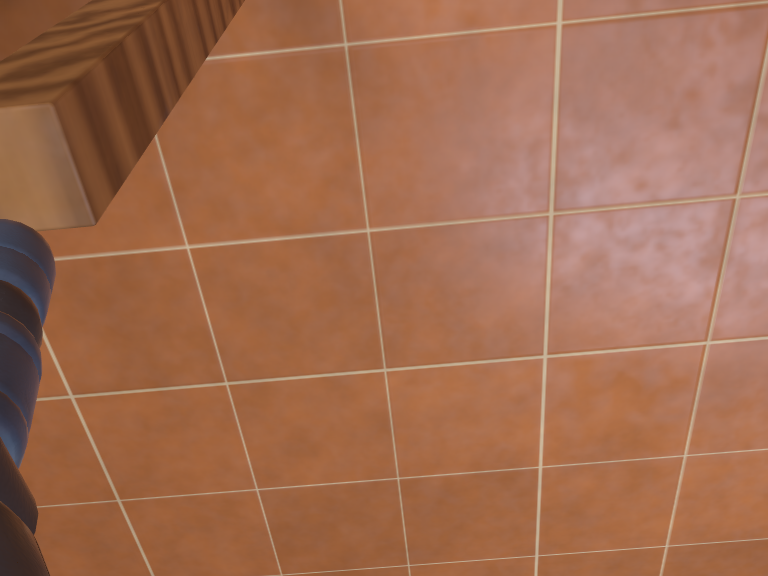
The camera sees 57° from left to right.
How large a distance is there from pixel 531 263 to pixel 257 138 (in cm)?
49.7

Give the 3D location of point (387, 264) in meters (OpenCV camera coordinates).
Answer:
(0.006, -0.040, 1.200)

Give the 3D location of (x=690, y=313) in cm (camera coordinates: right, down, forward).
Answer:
(54.9, 4.6, 127.0)

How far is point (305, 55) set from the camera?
1004 mm

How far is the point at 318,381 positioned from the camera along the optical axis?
1341 millimetres

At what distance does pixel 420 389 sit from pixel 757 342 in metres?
0.630

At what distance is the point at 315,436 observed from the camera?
55.96 inches

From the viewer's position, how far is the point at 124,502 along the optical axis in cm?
151.9

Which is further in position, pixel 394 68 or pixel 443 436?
pixel 443 436

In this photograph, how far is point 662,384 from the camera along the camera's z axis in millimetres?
1362

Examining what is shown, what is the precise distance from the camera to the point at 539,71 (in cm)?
102.3

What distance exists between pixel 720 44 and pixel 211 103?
0.736 m

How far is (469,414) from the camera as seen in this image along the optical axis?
1.396m

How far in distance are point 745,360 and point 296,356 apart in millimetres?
842

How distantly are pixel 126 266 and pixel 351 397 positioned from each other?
478mm

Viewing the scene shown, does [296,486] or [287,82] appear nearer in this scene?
[287,82]

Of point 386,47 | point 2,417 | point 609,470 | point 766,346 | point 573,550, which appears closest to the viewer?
point 2,417

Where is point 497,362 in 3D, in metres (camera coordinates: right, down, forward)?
(0.212, 0.139, 1.324)

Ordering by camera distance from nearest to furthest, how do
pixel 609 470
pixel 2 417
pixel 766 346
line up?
1. pixel 2 417
2. pixel 766 346
3. pixel 609 470

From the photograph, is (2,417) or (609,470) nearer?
(2,417)

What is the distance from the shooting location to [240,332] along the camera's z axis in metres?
1.273

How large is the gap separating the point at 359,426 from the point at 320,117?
0.638m

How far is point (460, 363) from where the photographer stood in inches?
52.11
